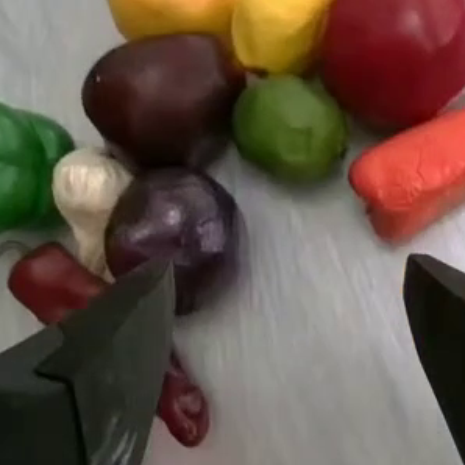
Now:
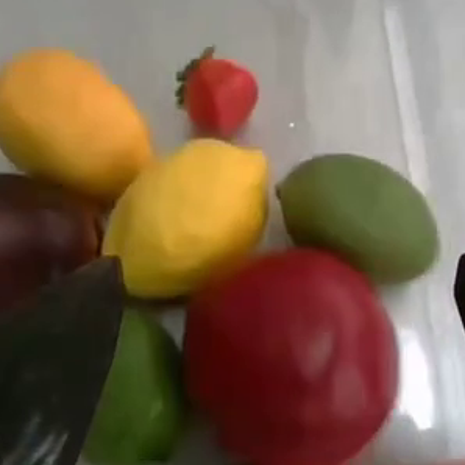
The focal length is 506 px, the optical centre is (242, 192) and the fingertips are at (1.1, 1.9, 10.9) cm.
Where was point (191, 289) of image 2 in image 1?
[310, 47]
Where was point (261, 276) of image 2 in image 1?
out of view
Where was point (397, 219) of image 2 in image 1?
out of view
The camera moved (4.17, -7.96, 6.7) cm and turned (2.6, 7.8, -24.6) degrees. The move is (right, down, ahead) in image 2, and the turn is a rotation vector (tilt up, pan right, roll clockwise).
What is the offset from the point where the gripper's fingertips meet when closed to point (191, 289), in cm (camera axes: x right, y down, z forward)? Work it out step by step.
Match in image 1: (310, 47)
Lens distortion: small
Without the rotation = (310, 47) rotated by (-2.6, -7.8, 24.6) degrees = (290, 99)
Shift in y = 99 - 289 = -190 px
Pixels from centre = 99 - 192 = -93 px
Depth = (focal length * move down - pixels from centre * move ahead) / shift = (506 * (-7.96) - (-93) * 6.7) / (-190) = (-4027.76 - (-623.1)) / (-190) = -3404.66 / (-190) = 17.9 cm
Right of the camera = (x - centre x) * depth / focal length = (191 - 242) * 17.9 / 506 = -1.8 cm
Down from the camera = (y - centre y) * depth / focal length = (289 - 192) * 17.9 / 506 = 3.4 cm
Offset = (right, down, depth) - fingertips = (-1.8, 3.4, 17.9) - (1.1, 1.9, 10.9) = (-2.9, 1.5, 7.0) cm
Would the fingertips close on that exact spot? no
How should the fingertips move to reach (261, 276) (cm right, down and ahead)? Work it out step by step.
Match in image 1: out of view, so can't triangulate
Estimated depth ~ 15.0 cm
Right of the camera = (x - centre x) * depth / focal length = (261 - 242) * 15.0 / 506 = 0.6 cm
Down from the camera = (y - centre y) * depth / focal length = (276 - 192) * 15.0 / 506 = 2.5 cm
Offset = (right, down, depth) - fingertips = (0.6, 2.5, 15.0) - (1.1, 1.9, 10.9) = (-0.5, 0.6, 4.1) cm
Would the fingertips close on that exact spot? no
